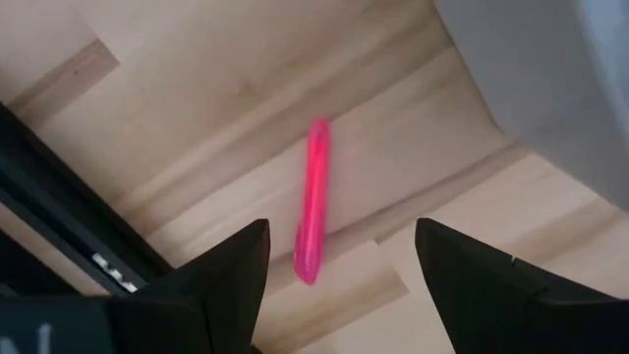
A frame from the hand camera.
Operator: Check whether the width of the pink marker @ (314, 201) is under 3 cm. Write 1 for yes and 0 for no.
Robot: 1
